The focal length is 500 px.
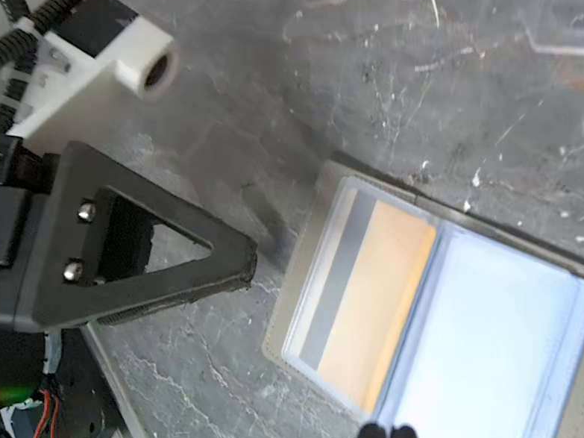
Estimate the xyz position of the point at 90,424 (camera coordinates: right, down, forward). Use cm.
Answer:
(-12.7, 12.4, 38.4)

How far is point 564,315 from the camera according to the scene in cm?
18.3

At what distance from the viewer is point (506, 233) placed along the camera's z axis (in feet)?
0.676

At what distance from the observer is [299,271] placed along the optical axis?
0.910ft

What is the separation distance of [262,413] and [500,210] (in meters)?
0.168

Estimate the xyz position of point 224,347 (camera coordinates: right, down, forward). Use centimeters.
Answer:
(-3.6, 6.9, 32.1)

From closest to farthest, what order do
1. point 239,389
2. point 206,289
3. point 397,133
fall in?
1. point 206,289
2. point 397,133
3. point 239,389

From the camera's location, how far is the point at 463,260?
21.2 centimetres

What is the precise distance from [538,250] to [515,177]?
0.106 ft

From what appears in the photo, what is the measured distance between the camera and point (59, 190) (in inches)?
8.30

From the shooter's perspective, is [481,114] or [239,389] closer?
[481,114]

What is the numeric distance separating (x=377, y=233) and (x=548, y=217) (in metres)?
0.082

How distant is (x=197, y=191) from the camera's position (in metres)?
0.356

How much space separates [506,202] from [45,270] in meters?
0.183

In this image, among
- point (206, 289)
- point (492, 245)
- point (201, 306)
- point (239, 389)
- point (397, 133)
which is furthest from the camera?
point (201, 306)

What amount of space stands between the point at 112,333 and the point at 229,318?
119mm

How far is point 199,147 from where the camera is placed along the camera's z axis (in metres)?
0.361

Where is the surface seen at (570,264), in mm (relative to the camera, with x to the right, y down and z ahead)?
(112, 18, 187)

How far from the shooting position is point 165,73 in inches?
10.51

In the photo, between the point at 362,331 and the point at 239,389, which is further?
the point at 239,389

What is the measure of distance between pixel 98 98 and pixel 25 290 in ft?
0.281

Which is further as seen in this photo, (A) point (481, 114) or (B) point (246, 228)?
(B) point (246, 228)

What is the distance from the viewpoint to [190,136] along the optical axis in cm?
36.8
